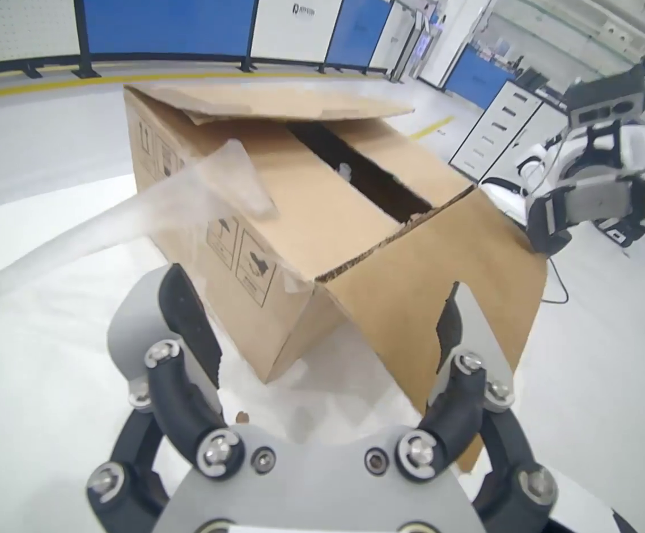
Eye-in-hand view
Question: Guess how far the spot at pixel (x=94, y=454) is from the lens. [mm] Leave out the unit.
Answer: 183

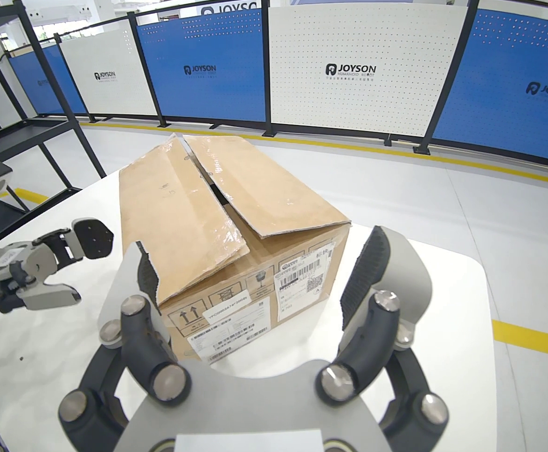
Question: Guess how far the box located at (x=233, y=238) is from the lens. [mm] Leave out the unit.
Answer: 218

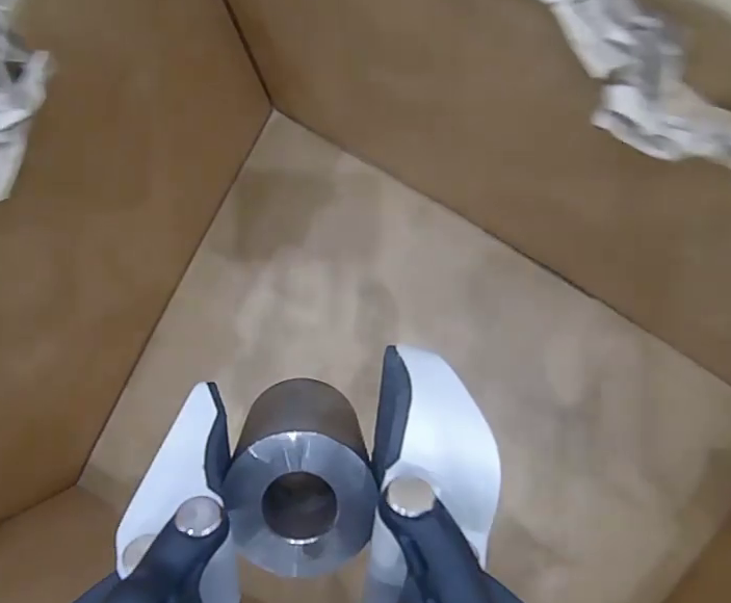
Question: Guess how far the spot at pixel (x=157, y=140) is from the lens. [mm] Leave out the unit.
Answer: 176

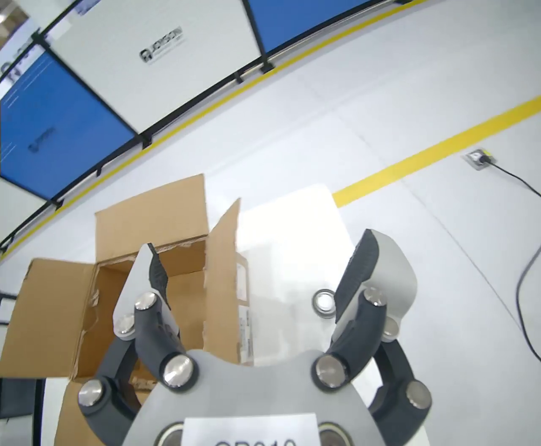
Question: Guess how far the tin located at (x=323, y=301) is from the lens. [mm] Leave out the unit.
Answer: 367

